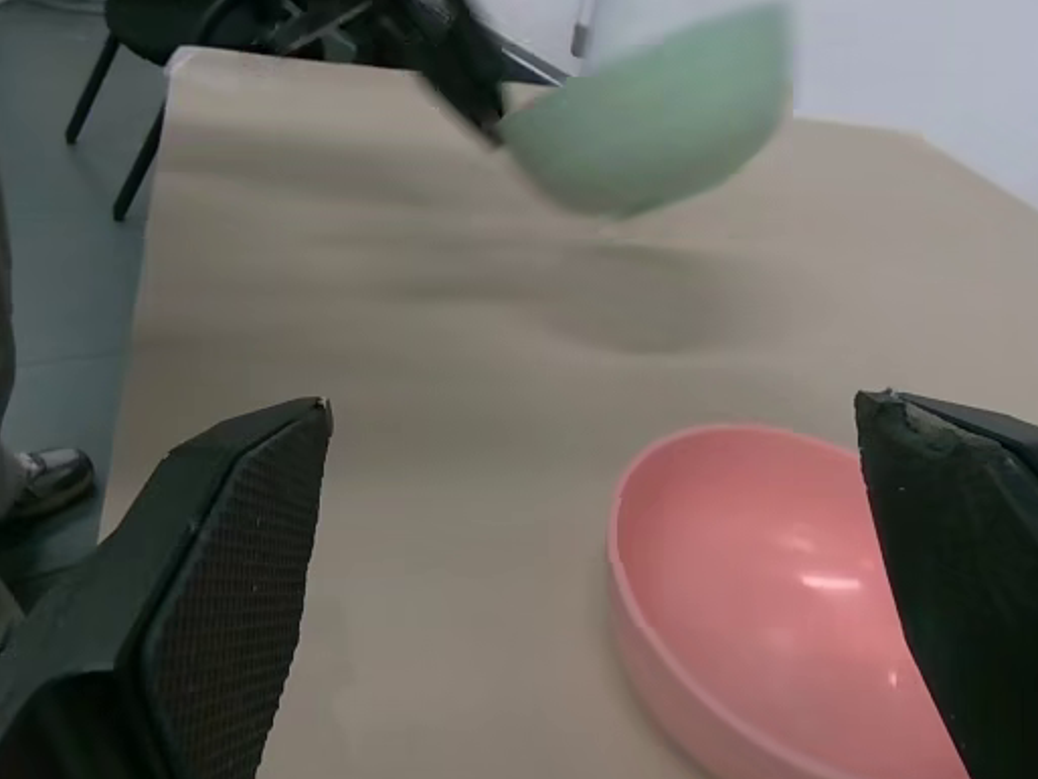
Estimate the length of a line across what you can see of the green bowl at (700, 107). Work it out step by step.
Real span ~ 12.1 cm
Opposite edges: (533, 180), (790, 69)
Span in pixels = sqrt((790 - 533)**2 + (180 - 69)**2) = 280 px
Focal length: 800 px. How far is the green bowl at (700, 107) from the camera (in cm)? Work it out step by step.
Depth = focal length * real span / span in pixels = 800 * 12.1 / 280 = 34.6 cm
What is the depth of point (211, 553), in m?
0.066
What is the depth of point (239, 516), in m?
0.072
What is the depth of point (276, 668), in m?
0.079
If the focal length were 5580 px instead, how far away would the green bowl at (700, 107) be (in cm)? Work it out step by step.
Depth = focal length * real span / span in pixels = 5580 * 12.1 / 280 = 241.1 cm
